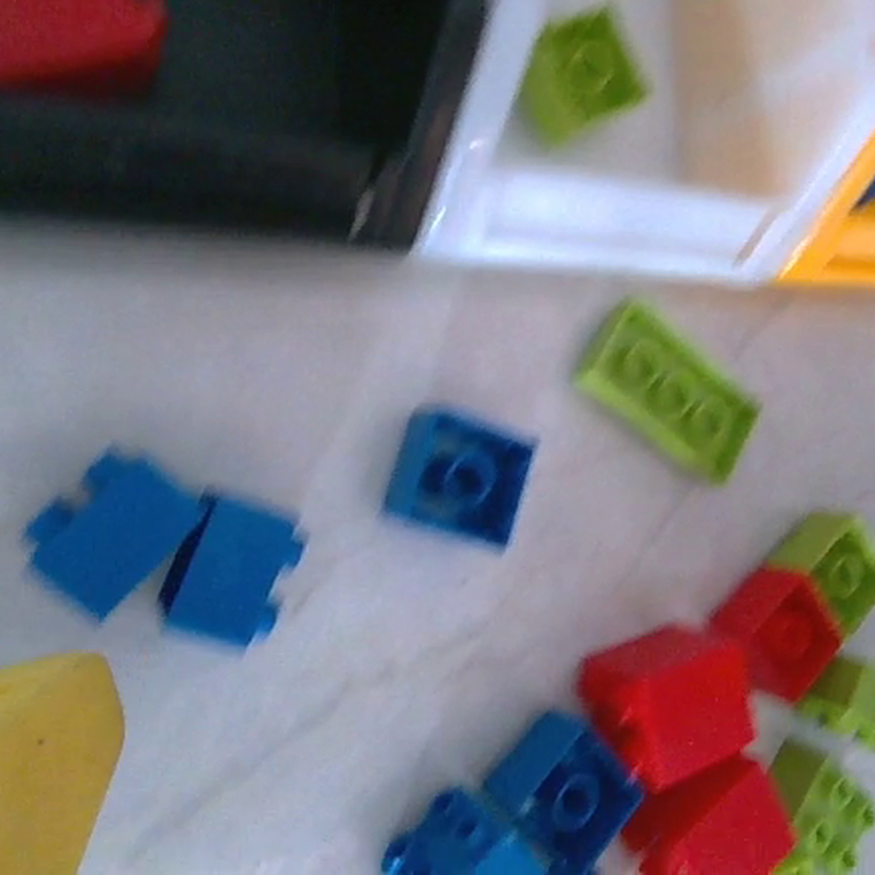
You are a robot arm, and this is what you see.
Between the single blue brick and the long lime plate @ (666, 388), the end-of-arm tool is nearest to the single blue brick.
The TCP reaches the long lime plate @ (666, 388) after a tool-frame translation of 52 mm to the right, 40 mm down and 167 mm forward.
